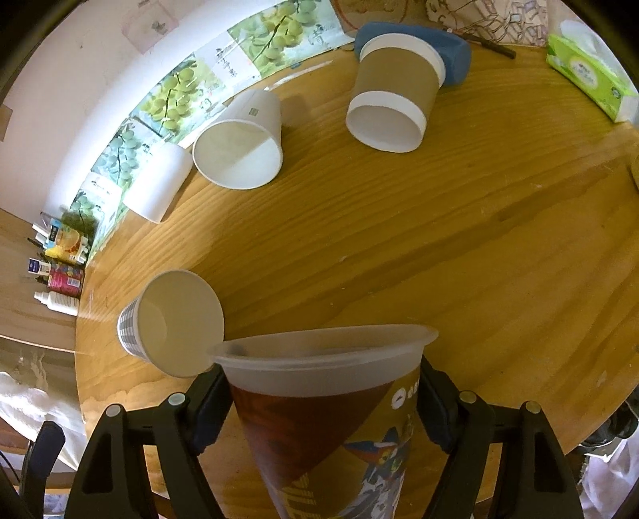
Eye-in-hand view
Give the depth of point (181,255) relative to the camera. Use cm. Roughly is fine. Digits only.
21

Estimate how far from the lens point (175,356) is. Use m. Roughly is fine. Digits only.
0.13

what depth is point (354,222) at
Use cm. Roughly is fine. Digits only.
15

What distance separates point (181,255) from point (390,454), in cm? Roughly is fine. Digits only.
23

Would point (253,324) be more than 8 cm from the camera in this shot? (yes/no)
Yes.

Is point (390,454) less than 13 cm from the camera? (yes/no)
Yes.

